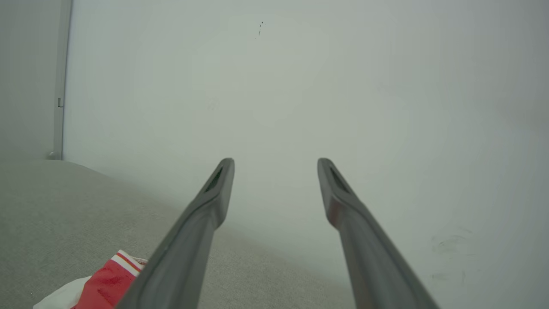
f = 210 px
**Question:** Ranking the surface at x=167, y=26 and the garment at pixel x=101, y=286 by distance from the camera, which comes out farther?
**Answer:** surface at x=167, y=26

